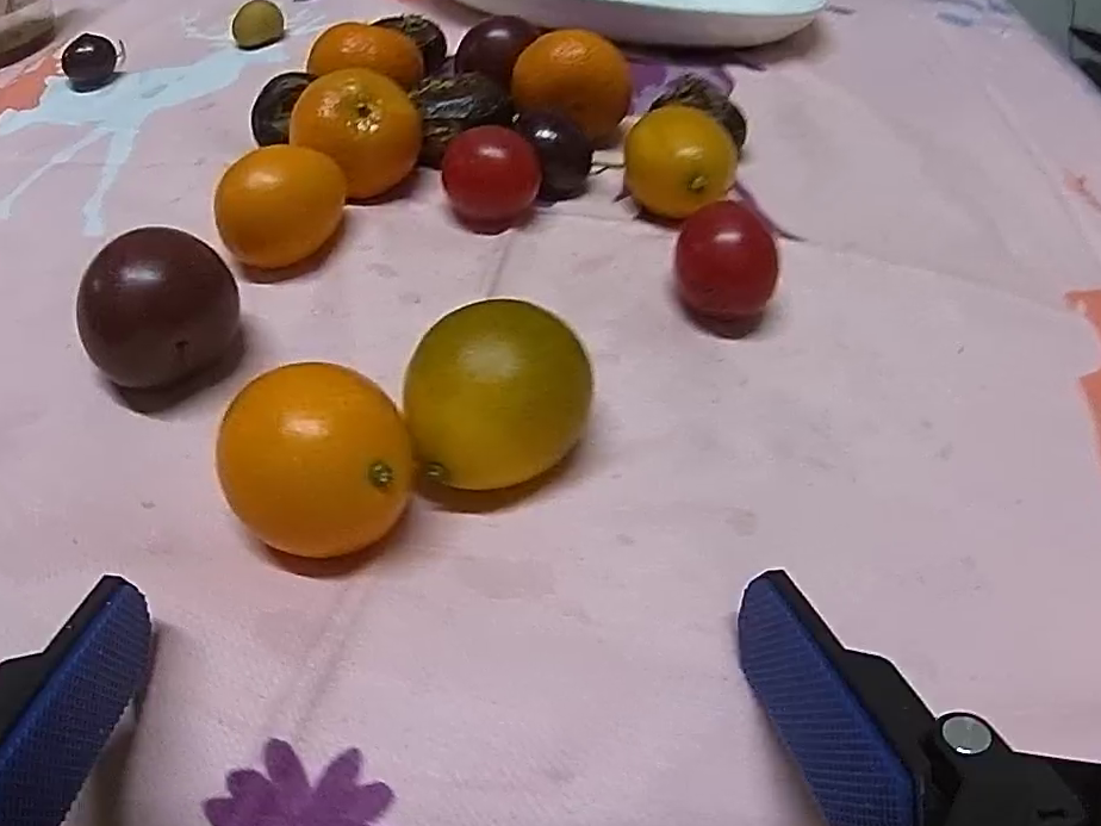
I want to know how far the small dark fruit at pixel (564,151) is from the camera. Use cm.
22.7cm
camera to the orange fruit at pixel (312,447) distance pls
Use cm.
12.4cm
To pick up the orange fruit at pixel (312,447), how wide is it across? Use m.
0.037m
